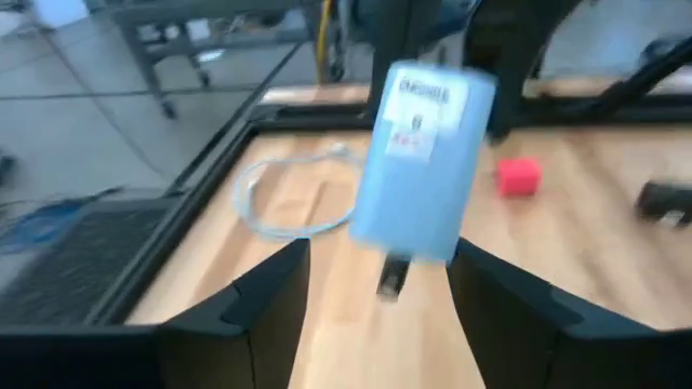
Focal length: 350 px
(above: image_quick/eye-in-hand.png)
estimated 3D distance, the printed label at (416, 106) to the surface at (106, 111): 3.47 m
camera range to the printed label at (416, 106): 0.10 m
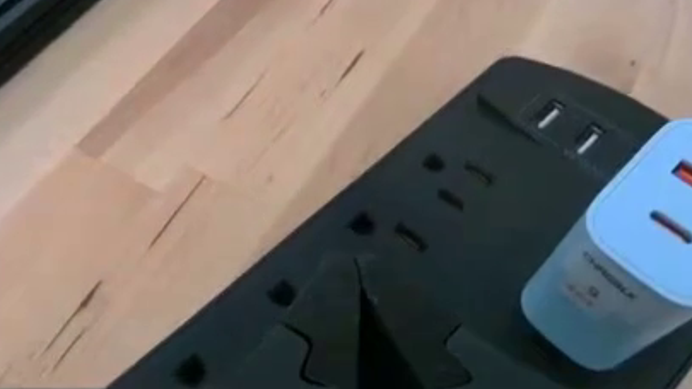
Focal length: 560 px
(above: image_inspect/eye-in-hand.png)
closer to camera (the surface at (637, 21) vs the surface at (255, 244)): The surface at (255, 244)
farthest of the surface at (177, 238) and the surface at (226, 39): The surface at (226, 39)
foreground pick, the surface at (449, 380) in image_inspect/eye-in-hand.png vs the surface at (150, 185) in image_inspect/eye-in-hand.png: The surface at (449, 380) in image_inspect/eye-in-hand.png
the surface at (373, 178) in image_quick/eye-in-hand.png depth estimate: 0.10 m
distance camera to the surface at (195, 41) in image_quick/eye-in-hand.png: 2.75 m
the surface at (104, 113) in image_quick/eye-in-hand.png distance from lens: 2.81 m
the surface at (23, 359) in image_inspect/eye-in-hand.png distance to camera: 0.17 m
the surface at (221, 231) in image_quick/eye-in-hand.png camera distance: 0.41 m
